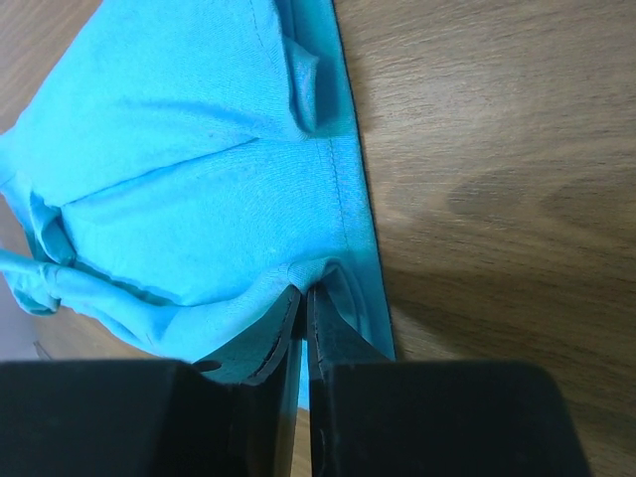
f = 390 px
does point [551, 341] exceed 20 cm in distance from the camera No.
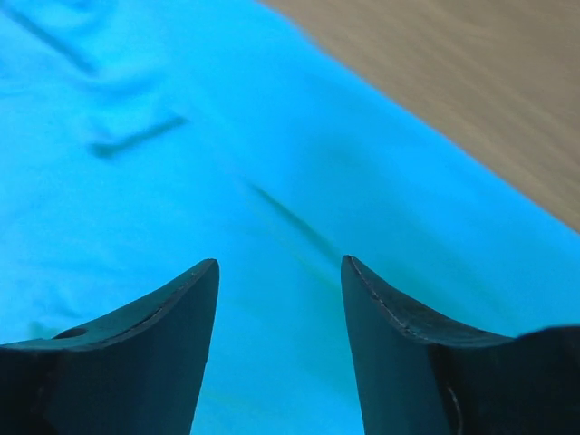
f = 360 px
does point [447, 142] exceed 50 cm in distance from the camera No.
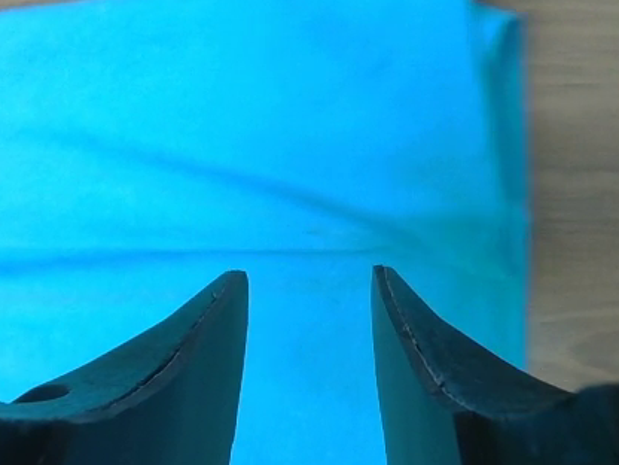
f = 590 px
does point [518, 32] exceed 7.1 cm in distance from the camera Yes.
